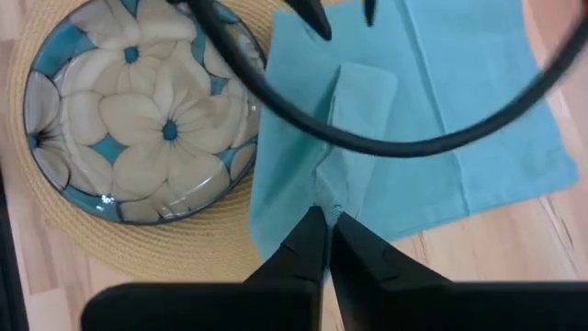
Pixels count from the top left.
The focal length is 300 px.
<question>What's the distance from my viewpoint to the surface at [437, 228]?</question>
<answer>27.6 cm.</answer>
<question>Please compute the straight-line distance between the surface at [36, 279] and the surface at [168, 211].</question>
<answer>14.1 cm.</answer>
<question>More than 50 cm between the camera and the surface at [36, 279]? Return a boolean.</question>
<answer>False</answer>
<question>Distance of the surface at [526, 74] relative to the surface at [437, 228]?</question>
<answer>17.9 cm.</answer>
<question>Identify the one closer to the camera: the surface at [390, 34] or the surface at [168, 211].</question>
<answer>The surface at [168, 211].</answer>
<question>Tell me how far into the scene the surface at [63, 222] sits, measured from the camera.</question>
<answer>26.6 cm.</answer>
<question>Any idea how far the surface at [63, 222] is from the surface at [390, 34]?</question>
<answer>35.5 cm.</answer>
